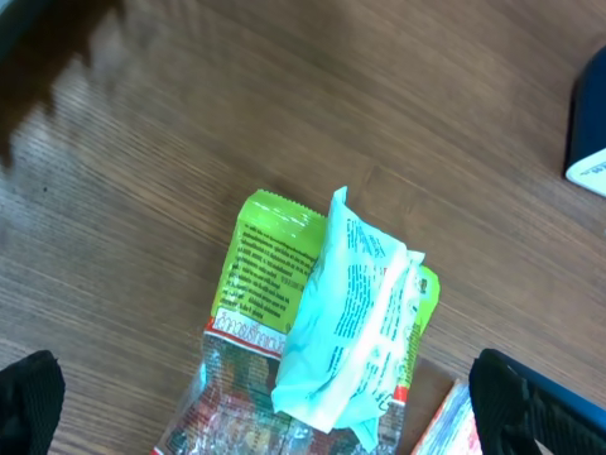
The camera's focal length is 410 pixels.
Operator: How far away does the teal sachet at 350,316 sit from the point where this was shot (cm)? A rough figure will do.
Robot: 21 cm.
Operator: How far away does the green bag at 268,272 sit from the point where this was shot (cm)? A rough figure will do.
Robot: 23 cm.
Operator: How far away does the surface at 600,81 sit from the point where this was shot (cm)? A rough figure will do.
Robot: 33 cm.
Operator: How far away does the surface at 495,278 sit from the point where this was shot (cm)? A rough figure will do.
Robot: 31 cm.
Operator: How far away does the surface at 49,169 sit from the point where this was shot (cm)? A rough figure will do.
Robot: 21 cm.
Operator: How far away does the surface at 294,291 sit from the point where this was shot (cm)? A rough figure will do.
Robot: 23 cm.
